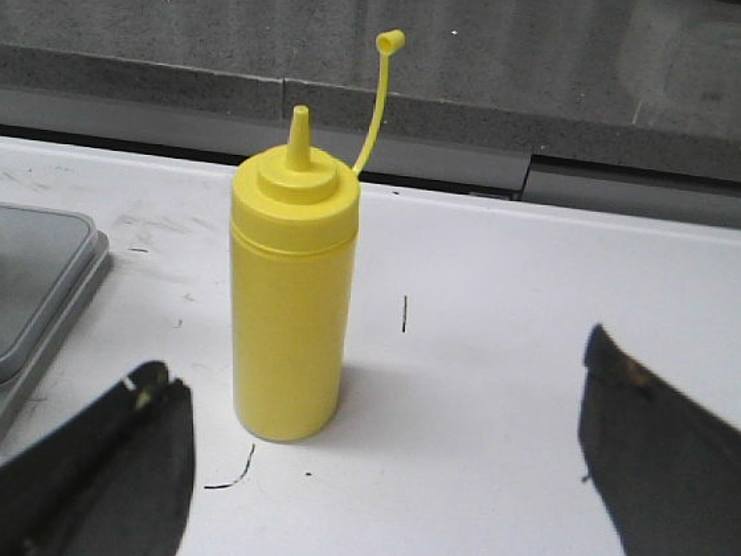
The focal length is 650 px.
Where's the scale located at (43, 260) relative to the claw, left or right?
Left.
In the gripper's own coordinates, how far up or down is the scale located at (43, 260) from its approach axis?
Down by 10.2 cm.
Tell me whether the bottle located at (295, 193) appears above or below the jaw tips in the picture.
Above.
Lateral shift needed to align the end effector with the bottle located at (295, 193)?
Left by 3.7 cm.
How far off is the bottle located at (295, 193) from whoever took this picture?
28.8 cm.
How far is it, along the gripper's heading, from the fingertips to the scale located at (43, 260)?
29.5 cm.
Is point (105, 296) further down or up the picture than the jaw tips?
Up.
